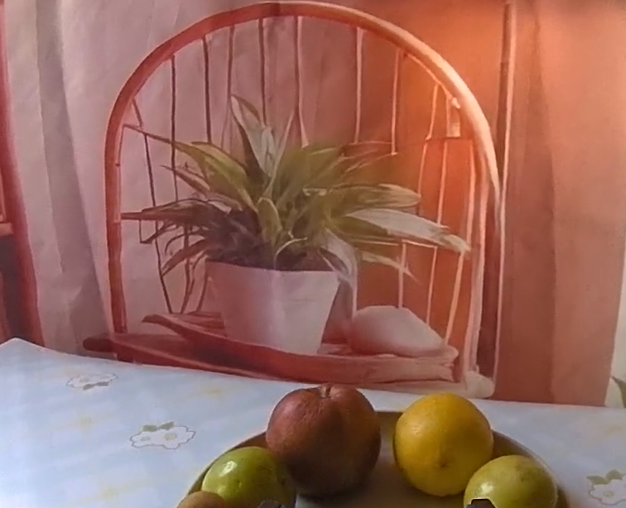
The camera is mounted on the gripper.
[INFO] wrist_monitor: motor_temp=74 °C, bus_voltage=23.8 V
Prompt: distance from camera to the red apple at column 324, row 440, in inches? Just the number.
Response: 12.3

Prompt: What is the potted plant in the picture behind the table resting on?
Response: The seat of a chair

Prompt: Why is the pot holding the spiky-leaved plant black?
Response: It isn't black; it's whitish.

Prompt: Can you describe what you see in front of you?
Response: A dish of fruit sits on a table with a pale flowered tablecloth, in front of a reddish picture of a potted plant on a round-backed chair.

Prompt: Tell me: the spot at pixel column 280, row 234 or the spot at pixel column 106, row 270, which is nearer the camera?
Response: spot at pixel column 280, row 234

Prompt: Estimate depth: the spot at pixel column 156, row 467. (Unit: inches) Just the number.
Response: 14.8

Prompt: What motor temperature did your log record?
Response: The log recorded a motor temperature of 74 °C.

